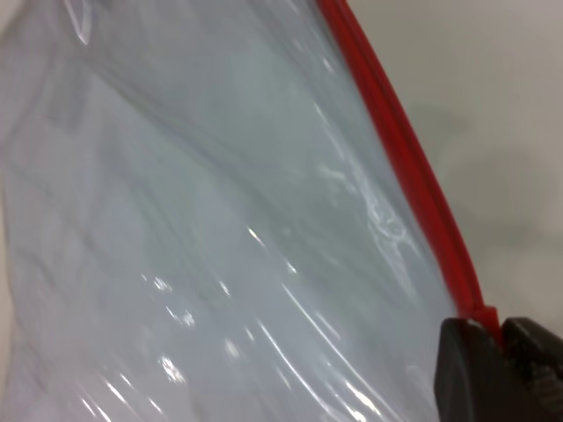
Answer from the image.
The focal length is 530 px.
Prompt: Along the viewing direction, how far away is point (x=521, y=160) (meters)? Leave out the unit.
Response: 0.207

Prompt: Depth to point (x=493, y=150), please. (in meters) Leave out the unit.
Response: 0.213

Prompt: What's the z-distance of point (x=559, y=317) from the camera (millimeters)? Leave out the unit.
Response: 179

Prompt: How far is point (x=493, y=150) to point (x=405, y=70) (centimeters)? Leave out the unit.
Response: 5.9

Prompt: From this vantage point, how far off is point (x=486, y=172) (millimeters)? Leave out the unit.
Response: 210

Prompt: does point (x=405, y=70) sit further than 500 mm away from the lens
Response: no

